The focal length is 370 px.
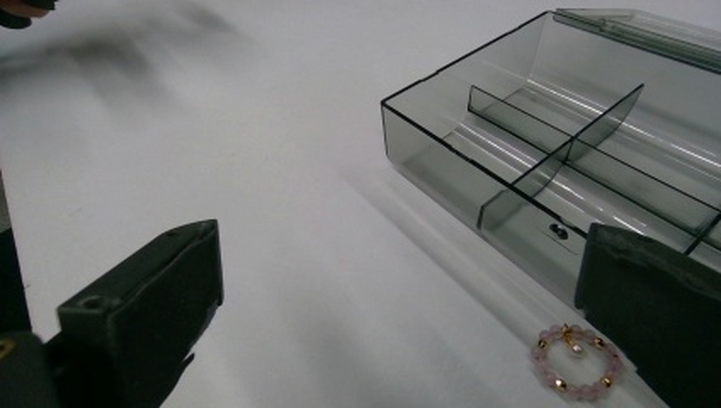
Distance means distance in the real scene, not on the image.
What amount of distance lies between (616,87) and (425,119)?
0.360 feet

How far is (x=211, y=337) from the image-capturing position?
152mm

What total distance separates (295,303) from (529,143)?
0.141 meters

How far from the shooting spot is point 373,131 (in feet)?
0.728

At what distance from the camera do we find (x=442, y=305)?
0.487ft

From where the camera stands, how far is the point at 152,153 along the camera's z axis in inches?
9.25

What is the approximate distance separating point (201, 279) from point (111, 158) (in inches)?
8.36

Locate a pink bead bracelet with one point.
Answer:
[575, 368]

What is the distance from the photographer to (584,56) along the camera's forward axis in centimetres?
20.4

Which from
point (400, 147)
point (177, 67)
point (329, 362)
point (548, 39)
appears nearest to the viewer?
point (329, 362)

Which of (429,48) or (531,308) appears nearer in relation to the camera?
(531,308)

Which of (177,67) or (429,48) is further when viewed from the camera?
(177,67)

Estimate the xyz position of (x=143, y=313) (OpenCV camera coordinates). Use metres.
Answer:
(-0.034, 0.017, 0.058)

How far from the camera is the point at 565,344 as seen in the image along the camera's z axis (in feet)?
0.437

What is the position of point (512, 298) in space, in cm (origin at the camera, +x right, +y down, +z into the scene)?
(6.1, 3.8, 14.7)

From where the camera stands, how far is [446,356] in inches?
5.35

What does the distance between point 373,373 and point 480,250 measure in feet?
0.226

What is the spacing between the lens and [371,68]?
0.267 metres
